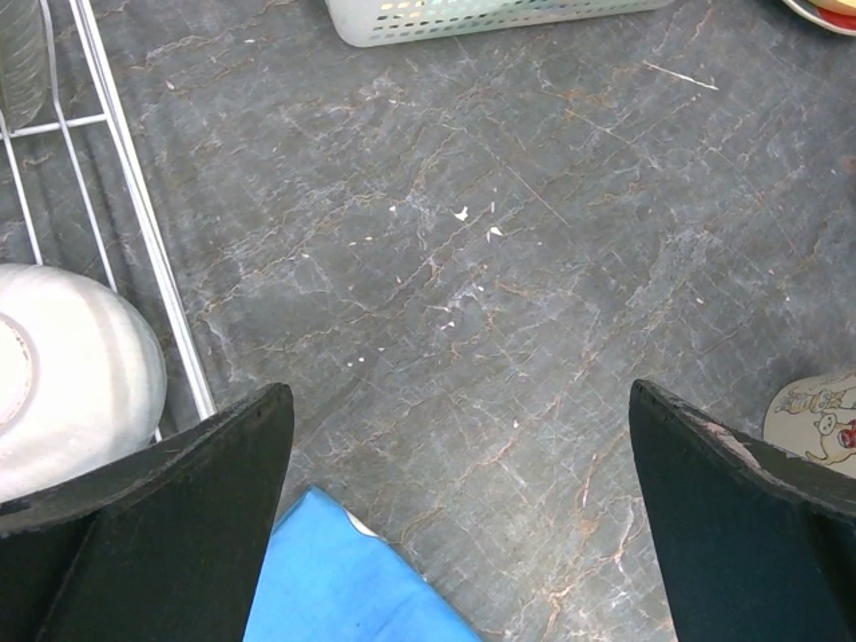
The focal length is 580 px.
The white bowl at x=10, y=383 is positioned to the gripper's left.
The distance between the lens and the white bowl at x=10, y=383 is 222 mm.
